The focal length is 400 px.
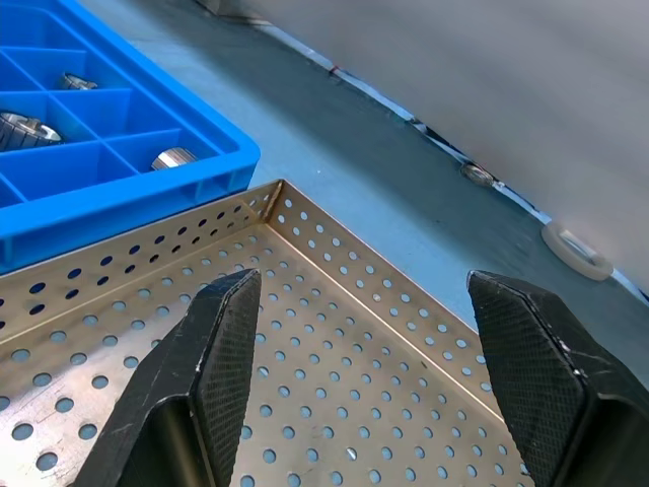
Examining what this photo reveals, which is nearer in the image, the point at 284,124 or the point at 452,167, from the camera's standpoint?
the point at 284,124

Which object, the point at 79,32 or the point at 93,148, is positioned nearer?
the point at 93,148

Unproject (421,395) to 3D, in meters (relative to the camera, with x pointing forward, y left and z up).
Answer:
(0.238, -0.060, -0.087)

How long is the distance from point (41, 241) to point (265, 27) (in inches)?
24.51

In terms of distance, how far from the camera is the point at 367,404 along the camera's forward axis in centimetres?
21.8

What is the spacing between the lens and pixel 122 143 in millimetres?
226

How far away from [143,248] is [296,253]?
11.0 cm

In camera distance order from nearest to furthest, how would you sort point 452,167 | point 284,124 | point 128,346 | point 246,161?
point 128,346, point 246,161, point 284,124, point 452,167

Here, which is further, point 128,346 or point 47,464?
point 128,346

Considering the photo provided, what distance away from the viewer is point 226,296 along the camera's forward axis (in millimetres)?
80

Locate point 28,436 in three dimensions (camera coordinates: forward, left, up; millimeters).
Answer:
(147, 106, -69)

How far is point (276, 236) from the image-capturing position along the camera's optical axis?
0.289 meters

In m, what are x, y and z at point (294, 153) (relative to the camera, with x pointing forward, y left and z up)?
(0.377, 0.023, 0.087)

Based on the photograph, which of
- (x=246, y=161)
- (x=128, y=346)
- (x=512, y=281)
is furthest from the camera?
(x=246, y=161)

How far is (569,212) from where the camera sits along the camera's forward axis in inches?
19.95

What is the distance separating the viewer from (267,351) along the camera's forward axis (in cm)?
21.7

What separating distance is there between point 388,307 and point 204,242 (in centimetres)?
12.4

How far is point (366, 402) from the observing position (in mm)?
219

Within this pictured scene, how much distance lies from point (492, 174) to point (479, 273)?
0.511m

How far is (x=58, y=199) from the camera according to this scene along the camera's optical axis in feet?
0.501

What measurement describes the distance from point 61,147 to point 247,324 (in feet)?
0.563

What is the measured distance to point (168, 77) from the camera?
274mm

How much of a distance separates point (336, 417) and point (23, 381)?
137mm
